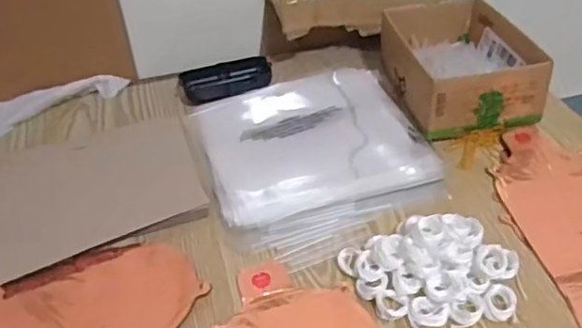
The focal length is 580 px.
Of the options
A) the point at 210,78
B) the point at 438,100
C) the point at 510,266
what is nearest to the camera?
the point at 510,266

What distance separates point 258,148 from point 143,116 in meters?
0.170

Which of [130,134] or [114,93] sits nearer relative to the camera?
[130,134]

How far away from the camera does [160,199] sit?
56.9cm

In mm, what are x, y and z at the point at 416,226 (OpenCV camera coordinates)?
(101, 51, 468)

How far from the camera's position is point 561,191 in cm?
53.1

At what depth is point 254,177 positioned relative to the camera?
575mm

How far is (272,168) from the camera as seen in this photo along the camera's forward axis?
58.2 centimetres

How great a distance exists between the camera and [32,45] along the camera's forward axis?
0.719 meters

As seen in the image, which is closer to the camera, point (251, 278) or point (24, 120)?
point (251, 278)

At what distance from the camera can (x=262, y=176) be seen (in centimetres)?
57.6

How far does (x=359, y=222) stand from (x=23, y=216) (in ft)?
1.047

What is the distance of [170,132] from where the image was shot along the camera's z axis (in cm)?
64.5

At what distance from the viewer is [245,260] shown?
19.48 inches

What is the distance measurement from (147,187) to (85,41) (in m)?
0.252

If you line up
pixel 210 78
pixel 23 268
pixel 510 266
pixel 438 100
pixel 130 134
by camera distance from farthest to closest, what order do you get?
pixel 210 78, pixel 130 134, pixel 438 100, pixel 23 268, pixel 510 266

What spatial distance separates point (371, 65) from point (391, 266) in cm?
36.2

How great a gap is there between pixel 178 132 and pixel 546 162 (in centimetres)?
38.1

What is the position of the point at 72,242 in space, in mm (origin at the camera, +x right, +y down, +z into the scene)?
(-201, 72, 535)

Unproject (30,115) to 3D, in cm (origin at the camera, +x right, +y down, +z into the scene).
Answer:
(-31.8, -6.0, 71.1)

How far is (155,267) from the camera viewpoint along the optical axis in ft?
1.633

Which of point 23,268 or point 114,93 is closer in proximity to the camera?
point 23,268

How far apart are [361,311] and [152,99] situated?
1.341 feet
